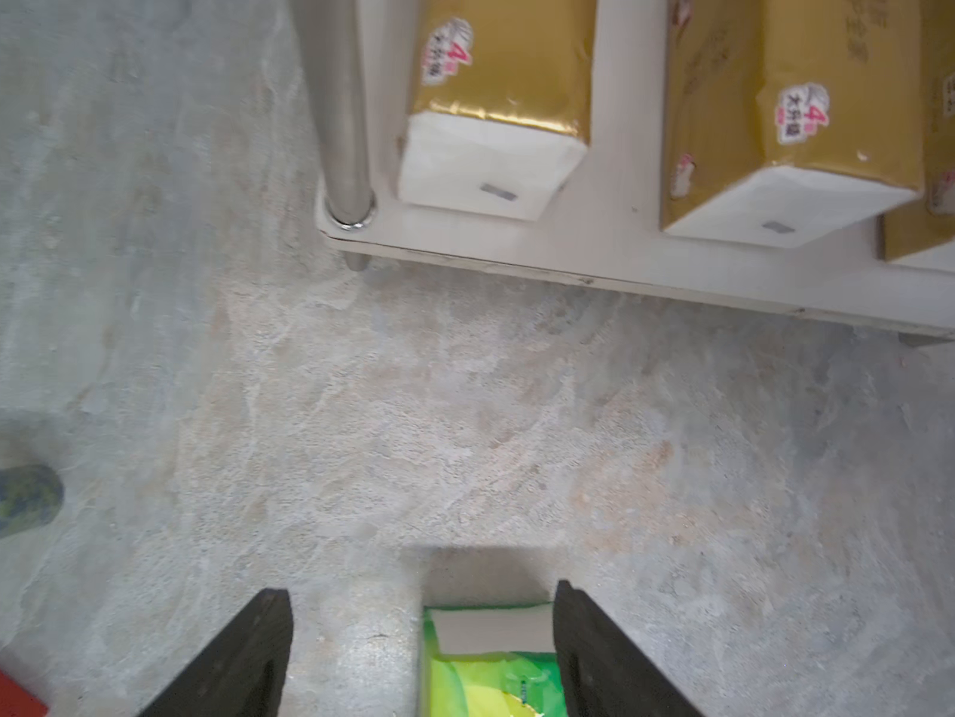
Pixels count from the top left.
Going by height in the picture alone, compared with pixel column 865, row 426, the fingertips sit lower.
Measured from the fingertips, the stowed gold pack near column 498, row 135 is 16.6 centimetres away.
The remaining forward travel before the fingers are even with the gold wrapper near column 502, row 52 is 13.8 centimetres.
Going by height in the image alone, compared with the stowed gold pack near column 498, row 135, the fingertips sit lower.
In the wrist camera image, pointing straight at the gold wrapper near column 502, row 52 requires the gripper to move up.
